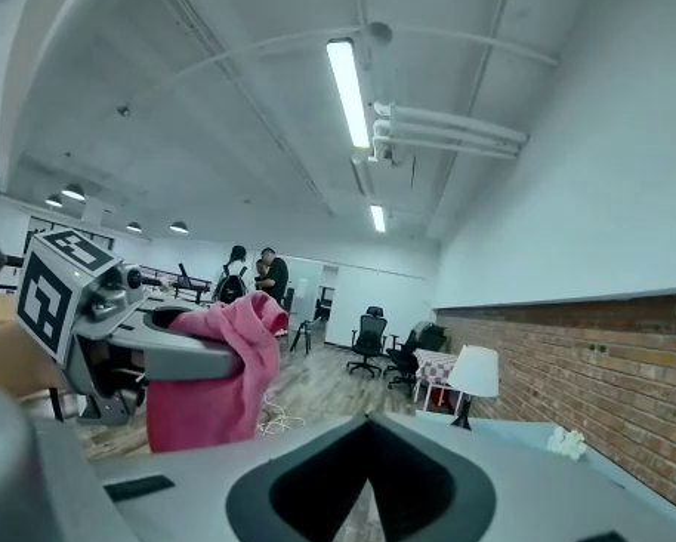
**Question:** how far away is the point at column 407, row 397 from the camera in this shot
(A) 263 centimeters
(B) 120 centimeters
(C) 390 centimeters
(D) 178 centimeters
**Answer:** A

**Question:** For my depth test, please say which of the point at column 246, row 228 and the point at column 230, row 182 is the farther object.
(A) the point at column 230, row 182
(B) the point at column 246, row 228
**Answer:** B

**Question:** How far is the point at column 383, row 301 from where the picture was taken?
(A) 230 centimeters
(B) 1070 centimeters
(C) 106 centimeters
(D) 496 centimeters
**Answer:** D

